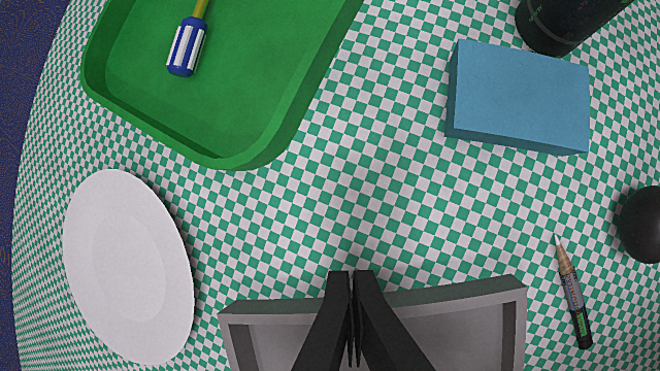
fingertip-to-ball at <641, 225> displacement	19.7 cm right, 0.9 cm up, 1.9 cm forward
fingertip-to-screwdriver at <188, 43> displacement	11.8 cm left, 10.9 cm up, 14.9 cm forward
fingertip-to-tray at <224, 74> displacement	9.0 cm left, 8.1 cm up, 15.5 cm forward
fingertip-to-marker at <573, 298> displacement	16.9 cm right, 5.6 cm down, 3.3 cm forward
